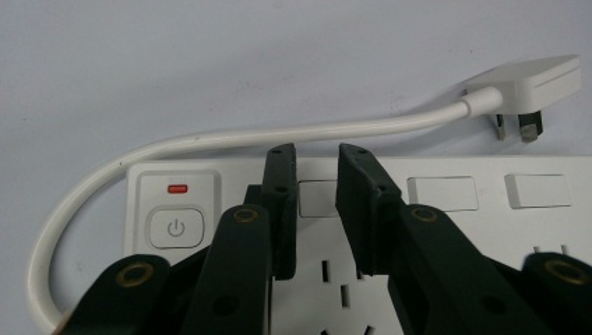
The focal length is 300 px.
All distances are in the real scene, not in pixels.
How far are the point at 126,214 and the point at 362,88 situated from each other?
119 mm

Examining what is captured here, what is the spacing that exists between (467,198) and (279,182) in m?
0.084

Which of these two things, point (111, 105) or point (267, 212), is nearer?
point (267, 212)

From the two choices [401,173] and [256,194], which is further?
[401,173]

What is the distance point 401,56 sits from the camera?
0.529 feet

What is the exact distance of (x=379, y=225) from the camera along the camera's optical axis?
0.240ft

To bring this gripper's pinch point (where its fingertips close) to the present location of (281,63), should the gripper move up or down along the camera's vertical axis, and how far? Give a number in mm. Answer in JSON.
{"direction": "up", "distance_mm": 54}

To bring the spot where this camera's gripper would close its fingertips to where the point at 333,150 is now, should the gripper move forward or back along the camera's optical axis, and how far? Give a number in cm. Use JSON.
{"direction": "forward", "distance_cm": 3.4}

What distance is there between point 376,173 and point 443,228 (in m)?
0.021

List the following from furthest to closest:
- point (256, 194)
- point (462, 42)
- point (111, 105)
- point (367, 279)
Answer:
1. point (462, 42)
2. point (111, 105)
3. point (367, 279)
4. point (256, 194)

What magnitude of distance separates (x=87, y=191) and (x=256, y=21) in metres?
0.111

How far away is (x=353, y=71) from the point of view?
156mm

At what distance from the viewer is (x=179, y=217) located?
0.105m

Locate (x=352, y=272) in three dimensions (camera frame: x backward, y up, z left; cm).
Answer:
(-11.0, -3.8, -2.0)

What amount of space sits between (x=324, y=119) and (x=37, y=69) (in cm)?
13.3

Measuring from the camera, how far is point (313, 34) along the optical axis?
15.7cm

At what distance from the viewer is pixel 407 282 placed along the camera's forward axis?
2.67 inches

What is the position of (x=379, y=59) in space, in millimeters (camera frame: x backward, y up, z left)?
(-159, 57, -44)

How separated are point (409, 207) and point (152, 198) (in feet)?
0.275

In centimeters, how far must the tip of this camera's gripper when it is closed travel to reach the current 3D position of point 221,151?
5.1

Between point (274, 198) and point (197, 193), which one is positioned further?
point (197, 193)

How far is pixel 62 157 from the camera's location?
129mm

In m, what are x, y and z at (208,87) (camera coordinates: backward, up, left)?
(-0.144, 0.038, 0.042)

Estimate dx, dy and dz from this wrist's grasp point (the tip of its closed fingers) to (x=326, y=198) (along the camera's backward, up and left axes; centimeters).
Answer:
(-0.2, -1.0, -0.1)

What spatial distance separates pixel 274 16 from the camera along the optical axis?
0.156m

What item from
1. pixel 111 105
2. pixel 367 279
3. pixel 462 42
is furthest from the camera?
pixel 462 42

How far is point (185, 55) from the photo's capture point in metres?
0.146
